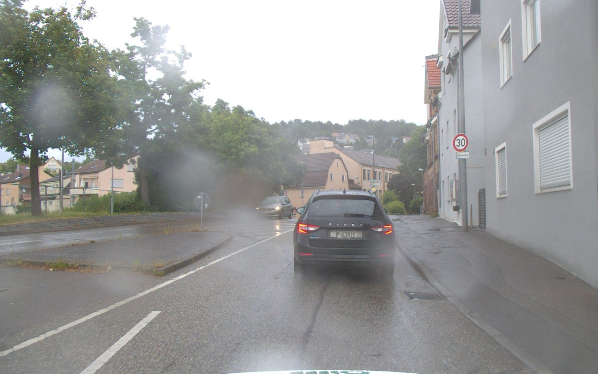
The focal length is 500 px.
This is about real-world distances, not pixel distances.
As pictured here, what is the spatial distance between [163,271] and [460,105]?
15536mm

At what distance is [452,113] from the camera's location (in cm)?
2336

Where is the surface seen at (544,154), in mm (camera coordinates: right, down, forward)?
(4847, -567, 10124)

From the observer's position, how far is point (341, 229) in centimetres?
775

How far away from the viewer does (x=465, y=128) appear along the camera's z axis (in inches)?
798

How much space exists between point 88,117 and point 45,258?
11138 mm

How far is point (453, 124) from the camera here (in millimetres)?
23202

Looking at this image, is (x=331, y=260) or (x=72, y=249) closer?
(x=331, y=260)

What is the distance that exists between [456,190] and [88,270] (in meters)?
15.6

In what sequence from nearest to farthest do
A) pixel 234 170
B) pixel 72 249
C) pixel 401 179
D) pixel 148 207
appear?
1. pixel 72 249
2. pixel 148 207
3. pixel 234 170
4. pixel 401 179

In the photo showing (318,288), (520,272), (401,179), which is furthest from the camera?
(401,179)

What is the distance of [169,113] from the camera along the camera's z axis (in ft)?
91.5

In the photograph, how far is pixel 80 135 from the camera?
18.8 m

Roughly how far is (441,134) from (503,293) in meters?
22.4

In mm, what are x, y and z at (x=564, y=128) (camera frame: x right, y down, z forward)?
(4614, -935, 8896)

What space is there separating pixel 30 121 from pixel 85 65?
3.98 m

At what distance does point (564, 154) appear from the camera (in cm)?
891

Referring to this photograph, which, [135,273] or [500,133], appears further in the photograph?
[500,133]

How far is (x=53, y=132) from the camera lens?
20.0 m

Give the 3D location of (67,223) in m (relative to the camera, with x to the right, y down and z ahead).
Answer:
(-8.88, 1.41, 18.86)

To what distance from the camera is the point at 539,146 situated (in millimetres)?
10257

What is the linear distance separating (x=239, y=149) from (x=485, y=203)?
64.8 ft

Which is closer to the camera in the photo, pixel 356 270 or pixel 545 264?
pixel 356 270
